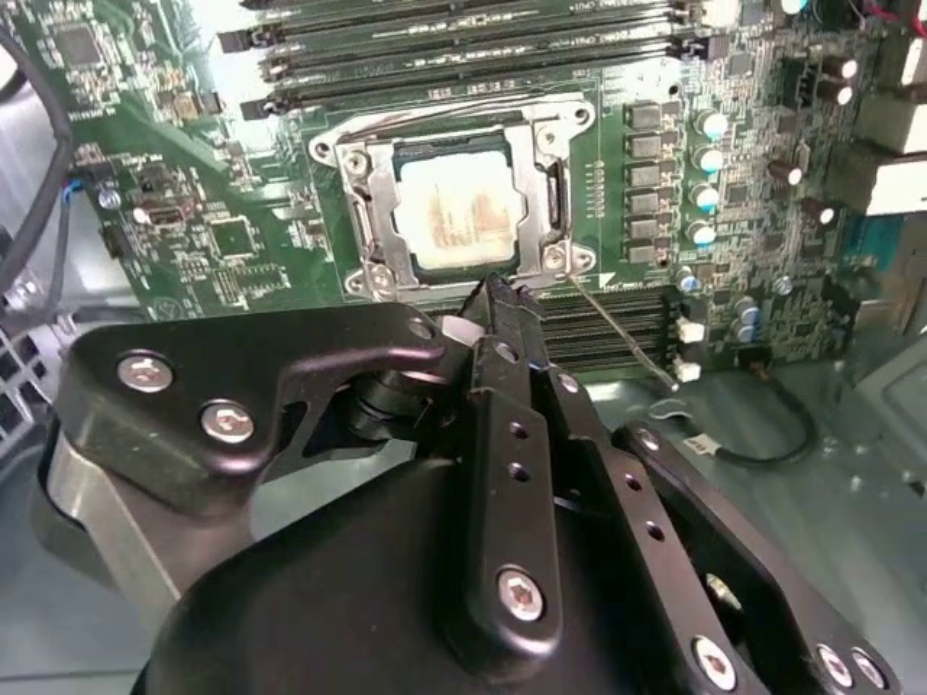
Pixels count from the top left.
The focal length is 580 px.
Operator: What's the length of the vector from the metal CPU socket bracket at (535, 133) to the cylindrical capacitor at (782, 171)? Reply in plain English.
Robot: About 3.5 in apart.
